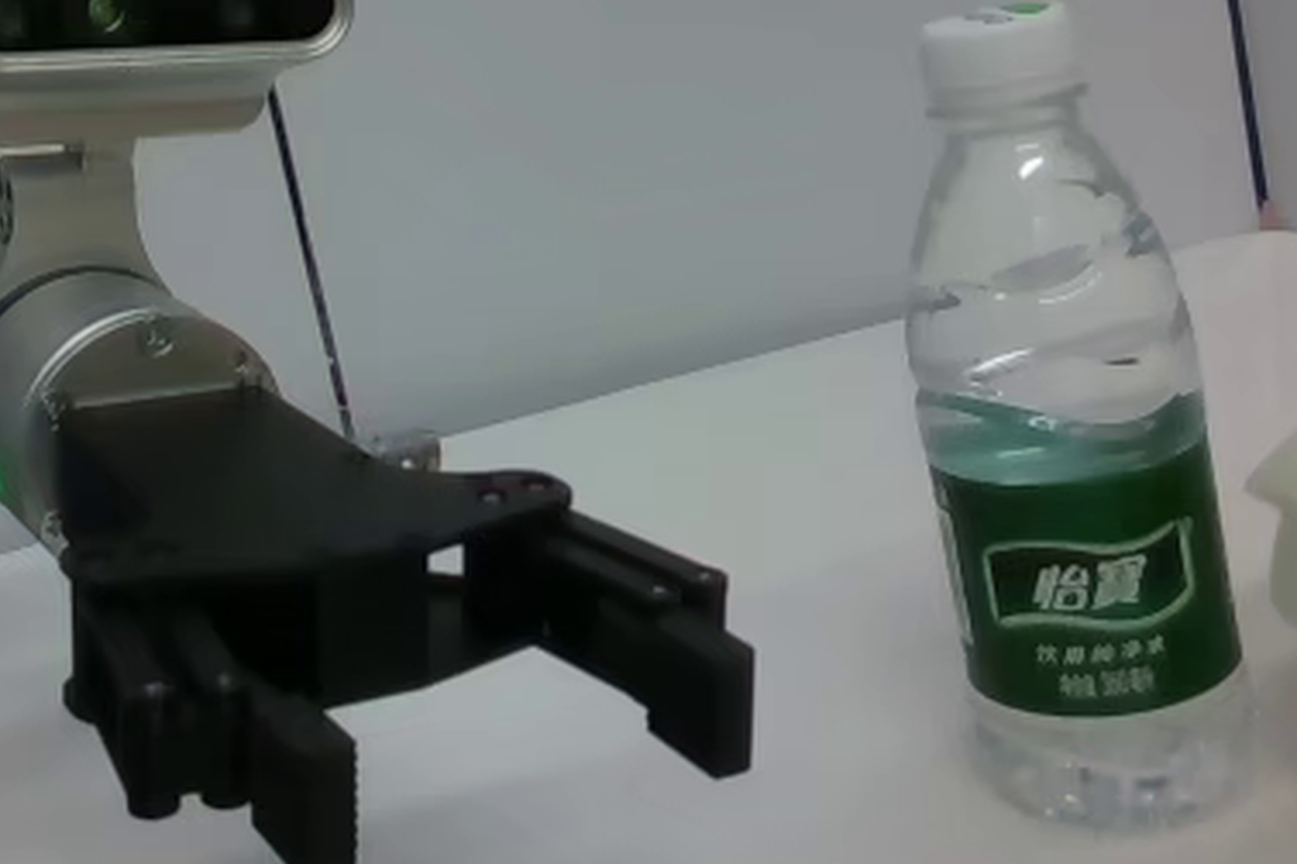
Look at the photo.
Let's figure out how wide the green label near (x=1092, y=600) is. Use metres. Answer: 0.056 metres
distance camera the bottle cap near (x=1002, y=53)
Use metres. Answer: 0.437 metres
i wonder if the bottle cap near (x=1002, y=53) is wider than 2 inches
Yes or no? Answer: no
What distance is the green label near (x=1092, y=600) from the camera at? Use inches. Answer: 17.5 inches
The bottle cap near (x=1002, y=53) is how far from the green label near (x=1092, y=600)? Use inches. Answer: 4.6 inches
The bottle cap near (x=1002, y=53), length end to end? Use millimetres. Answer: 31 millimetres
